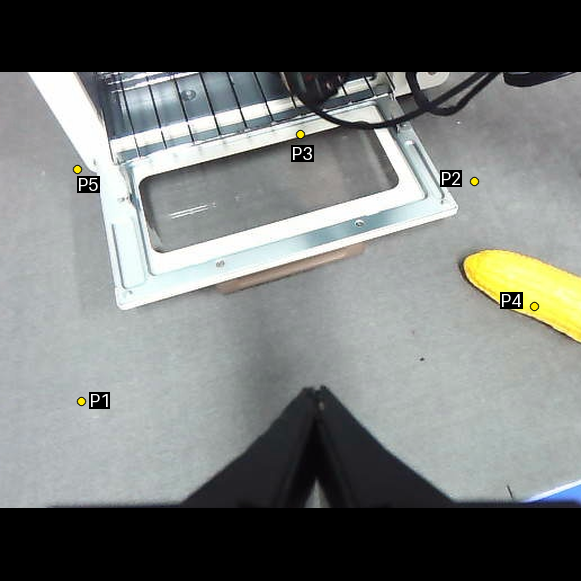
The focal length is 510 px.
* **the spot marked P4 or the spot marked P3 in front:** The spot marked P4
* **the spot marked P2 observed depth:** 49.7 cm
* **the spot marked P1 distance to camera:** 43.0 cm
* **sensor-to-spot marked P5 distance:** 53.7 cm
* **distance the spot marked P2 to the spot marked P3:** 17.6 cm
